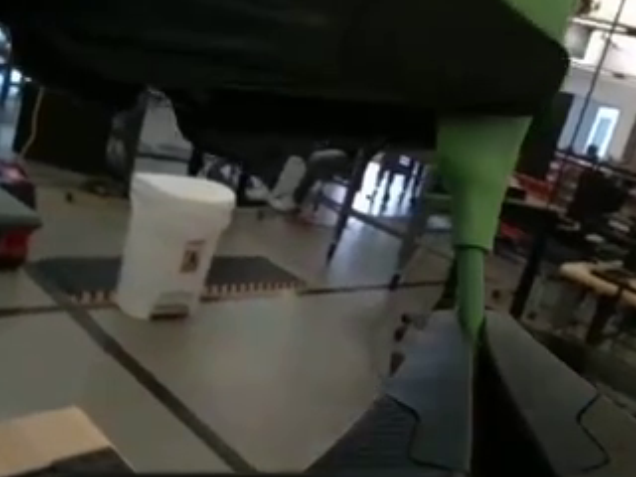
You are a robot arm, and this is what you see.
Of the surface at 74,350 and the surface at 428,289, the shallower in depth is the surface at 74,350.
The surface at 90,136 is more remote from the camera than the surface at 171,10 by 493cm.
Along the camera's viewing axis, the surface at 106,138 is 509cm out.
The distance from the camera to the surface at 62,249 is 359cm.
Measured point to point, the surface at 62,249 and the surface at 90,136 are 168cm apart.
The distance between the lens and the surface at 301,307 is 375cm.
